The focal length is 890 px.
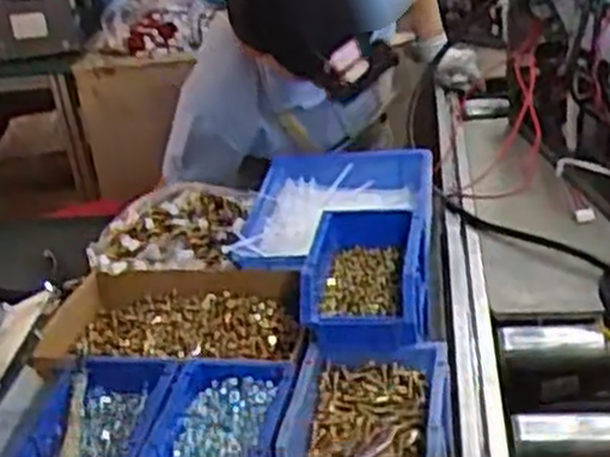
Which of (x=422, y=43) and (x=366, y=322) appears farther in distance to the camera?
(x=422, y=43)

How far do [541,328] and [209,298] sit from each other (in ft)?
1.164

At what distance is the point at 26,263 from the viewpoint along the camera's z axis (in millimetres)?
1155

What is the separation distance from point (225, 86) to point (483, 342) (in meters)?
0.593

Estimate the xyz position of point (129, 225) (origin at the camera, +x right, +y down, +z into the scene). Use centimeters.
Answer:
(-22.3, -0.4, 112.5)

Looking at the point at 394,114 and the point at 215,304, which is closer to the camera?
the point at 215,304

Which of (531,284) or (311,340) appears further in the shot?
(531,284)

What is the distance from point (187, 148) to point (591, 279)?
31.64 inches

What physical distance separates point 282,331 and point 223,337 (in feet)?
0.198

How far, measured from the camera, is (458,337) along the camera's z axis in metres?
1.036

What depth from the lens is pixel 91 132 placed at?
217.1 cm

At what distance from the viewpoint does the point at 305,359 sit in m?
0.773

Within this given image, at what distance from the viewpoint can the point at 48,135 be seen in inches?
95.53

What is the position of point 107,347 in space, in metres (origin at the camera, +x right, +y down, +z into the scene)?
(-0.201, 0.121, 0.893)

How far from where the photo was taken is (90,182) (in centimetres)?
236.1

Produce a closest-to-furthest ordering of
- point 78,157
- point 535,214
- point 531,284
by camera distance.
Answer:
point 531,284
point 535,214
point 78,157

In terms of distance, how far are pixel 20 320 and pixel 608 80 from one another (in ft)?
2.590

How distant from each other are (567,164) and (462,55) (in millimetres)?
470

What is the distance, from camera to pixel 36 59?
211.6 cm

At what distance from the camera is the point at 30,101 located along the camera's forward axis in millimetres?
2461

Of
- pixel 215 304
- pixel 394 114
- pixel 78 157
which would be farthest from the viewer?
pixel 78 157

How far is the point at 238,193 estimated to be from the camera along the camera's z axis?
3.741 ft

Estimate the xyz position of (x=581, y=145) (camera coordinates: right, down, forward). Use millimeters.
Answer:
(391, -117, 1268)
